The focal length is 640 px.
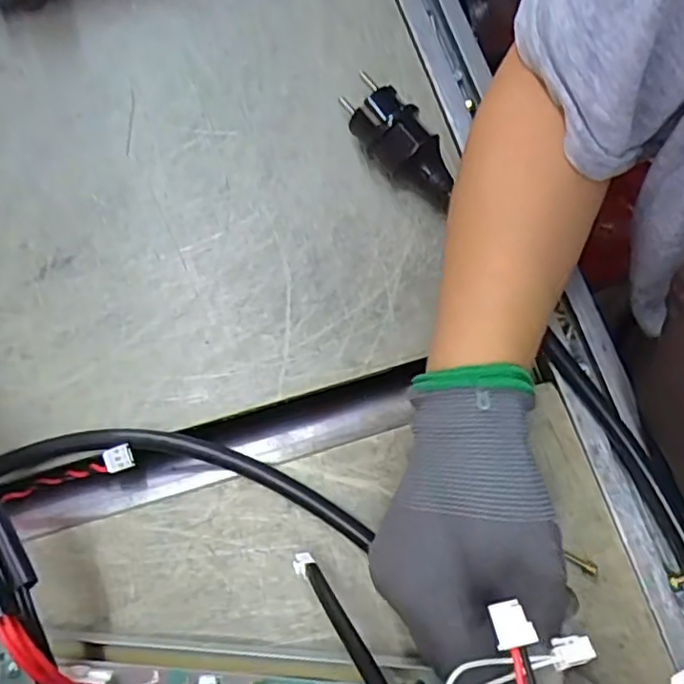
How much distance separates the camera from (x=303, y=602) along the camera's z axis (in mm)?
329

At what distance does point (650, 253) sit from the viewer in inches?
13.55

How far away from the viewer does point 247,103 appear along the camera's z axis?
41.3 centimetres

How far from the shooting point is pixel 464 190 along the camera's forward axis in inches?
12.72

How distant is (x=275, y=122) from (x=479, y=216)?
0.171 meters

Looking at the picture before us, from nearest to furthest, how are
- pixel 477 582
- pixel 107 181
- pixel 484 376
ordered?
1. pixel 477 582
2. pixel 484 376
3. pixel 107 181

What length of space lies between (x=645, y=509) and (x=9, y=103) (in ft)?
1.481

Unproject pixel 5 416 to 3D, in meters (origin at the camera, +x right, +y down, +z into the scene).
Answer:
(-0.187, 0.041, 0.350)

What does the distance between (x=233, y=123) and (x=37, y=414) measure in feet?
0.700

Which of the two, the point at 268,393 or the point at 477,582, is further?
the point at 268,393

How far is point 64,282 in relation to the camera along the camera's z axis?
14.81 inches

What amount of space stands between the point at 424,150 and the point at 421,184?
0.074 feet

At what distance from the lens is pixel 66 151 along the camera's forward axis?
39.4cm

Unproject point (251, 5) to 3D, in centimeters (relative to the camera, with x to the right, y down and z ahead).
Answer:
(-6.2, -22.8, 43.3)

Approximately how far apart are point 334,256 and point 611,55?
178mm

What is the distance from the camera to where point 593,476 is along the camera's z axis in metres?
0.355

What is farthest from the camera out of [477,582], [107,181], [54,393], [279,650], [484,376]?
[107,181]

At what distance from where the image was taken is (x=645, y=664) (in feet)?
1.069

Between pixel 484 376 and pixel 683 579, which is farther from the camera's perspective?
pixel 683 579

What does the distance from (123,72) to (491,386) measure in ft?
1.014

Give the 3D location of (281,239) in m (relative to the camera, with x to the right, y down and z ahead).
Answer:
(-0.037, -0.062, 0.389)

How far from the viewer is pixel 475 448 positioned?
0.267m
